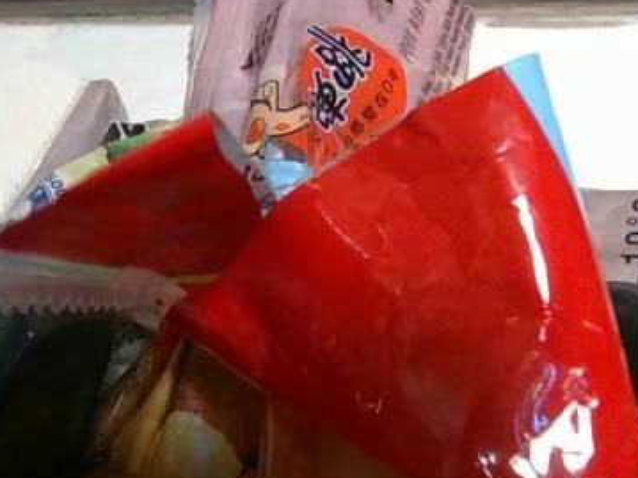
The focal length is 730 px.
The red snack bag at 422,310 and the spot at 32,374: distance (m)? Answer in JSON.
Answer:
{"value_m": 0.037}
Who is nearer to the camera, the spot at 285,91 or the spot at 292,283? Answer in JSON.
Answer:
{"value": "spot at 292,283"}
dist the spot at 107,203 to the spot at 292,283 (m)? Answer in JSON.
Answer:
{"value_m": 0.020}
